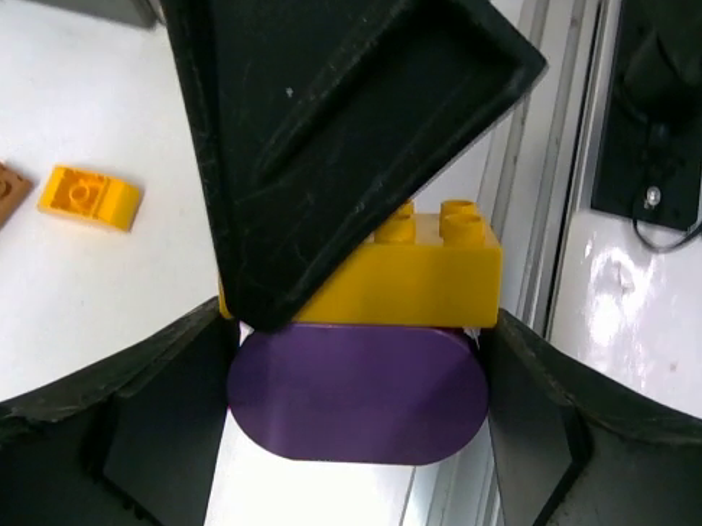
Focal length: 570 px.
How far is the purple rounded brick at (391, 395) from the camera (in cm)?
13.3
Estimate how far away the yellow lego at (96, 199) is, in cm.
36.2
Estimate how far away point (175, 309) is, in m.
0.372
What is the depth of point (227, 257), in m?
0.115
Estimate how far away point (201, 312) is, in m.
0.134
